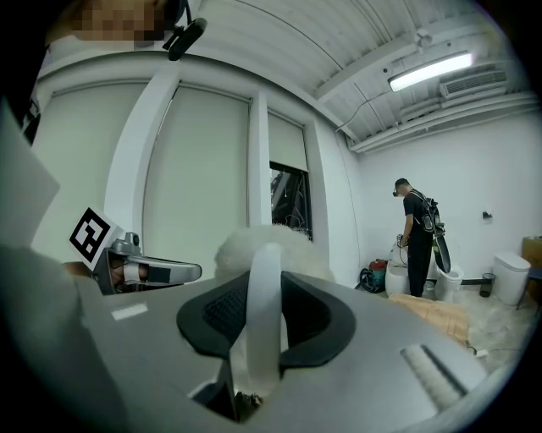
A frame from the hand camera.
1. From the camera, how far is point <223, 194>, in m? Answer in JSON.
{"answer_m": 1.004}
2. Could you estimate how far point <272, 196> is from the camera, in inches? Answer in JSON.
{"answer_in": 58.8}
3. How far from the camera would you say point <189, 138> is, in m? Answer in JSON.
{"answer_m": 0.874}
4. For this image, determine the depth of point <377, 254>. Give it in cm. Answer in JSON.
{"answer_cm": 198.8}
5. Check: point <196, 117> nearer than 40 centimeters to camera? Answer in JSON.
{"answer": false}
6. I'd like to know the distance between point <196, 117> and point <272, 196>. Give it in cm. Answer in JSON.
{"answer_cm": 113.5}
